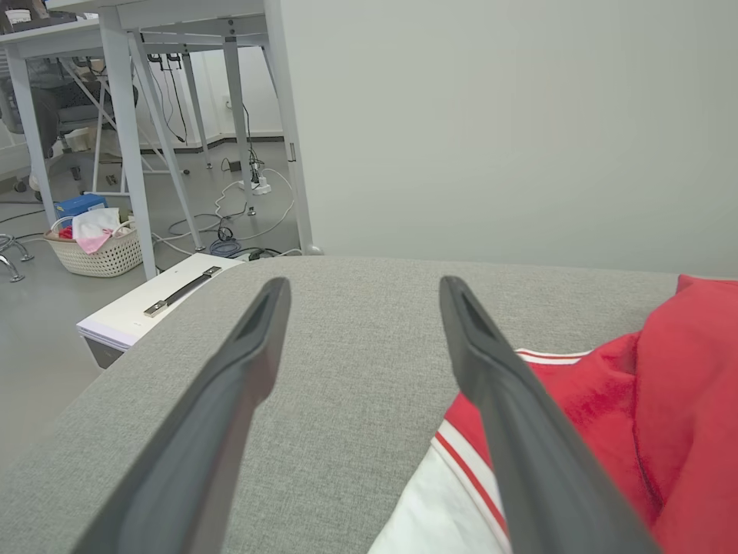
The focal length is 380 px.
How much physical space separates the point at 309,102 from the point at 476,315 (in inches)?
24.99

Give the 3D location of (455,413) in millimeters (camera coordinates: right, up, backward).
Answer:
(53, -85, -237)

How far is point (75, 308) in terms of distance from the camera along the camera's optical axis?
3.534ft

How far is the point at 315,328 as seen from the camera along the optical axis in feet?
1.166

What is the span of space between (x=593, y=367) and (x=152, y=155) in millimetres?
3119

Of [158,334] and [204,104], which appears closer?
[158,334]

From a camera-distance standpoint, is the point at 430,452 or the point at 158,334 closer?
the point at 430,452

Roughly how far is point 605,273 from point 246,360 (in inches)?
18.05

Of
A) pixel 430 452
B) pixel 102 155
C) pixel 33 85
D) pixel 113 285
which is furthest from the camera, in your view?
pixel 102 155

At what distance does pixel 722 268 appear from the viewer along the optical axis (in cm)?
62.2

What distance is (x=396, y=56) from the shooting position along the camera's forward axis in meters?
0.562

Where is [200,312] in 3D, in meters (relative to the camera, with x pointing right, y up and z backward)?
(-0.189, -0.040, -0.408)

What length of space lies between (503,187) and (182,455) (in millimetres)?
655

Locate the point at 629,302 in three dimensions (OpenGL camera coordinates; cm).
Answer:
(24.9, -2.4, -36.6)

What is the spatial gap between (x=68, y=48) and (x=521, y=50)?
1211mm

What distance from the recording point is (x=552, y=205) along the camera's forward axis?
632 mm

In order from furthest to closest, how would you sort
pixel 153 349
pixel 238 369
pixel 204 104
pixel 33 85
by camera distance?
pixel 204 104 > pixel 33 85 > pixel 153 349 > pixel 238 369

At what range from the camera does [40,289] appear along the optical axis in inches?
46.36

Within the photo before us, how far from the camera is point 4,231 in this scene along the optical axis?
1.656 m

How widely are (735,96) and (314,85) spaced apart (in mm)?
604

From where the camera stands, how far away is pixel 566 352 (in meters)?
0.306

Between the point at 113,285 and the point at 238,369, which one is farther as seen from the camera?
the point at 113,285

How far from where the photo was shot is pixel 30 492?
0.236m
